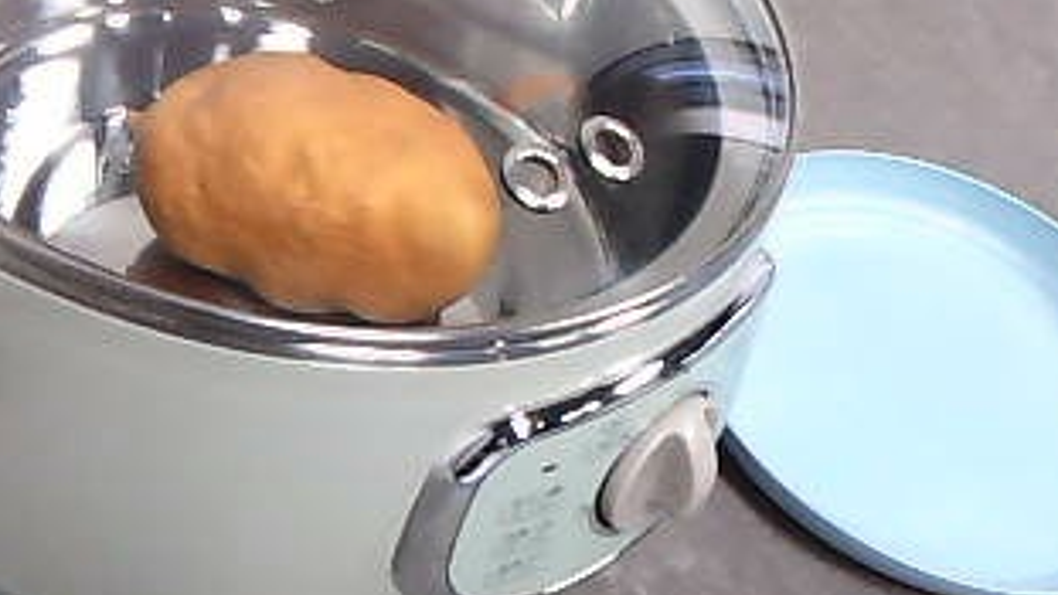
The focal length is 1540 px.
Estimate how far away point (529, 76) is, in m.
0.450
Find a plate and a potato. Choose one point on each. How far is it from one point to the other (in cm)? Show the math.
Plate: at (971, 409), depth ~ 54.0 cm
Potato: at (301, 178), depth ~ 37.1 cm
Gap across the image ~ 19.9 cm
Depth gap = 54.0 - 37.1 = 16.9 cm
Distance = sqrt(gap across the image**2 + depth gap**2) = sqrt(19.9**2 + 16.9**2) = 26.1 cm
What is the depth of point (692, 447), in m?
0.358
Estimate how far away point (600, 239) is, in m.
0.408
